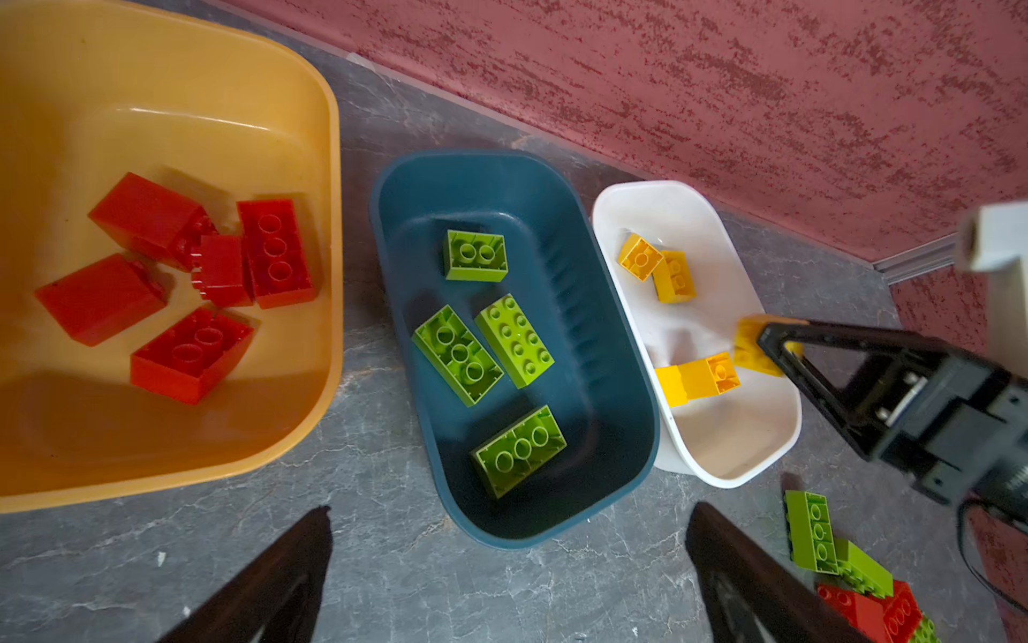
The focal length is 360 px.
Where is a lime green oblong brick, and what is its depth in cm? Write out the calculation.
Pixel: (512, 338)
Edge pixels: (490, 305), (538, 377)
Size in the image = sqrt((538 - 490)^2 + (377 - 305)^2) = 87 px
Actual size ≈ 6.3 cm
Depth = focal length * actual size / size in the image = 360 * 6.3 / 87 = 26.1 cm
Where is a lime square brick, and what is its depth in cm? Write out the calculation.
Pixel: (462, 360)
Edge pixels: (428, 320), (487, 391)
Size in the image = sqrt((487 - 428)^2 + (391 - 320)^2) = 92 px
Actual size ≈ 6.5 cm
Depth = focal length * actual size / size in the image = 360 * 6.5 / 92 = 25.4 cm
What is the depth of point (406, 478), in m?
0.244
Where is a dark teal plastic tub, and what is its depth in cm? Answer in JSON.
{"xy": [498, 193], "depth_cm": 31.0}
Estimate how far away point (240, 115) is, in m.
0.261
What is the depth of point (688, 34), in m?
0.325
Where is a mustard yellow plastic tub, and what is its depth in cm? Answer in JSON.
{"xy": [166, 97], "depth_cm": 24.1}
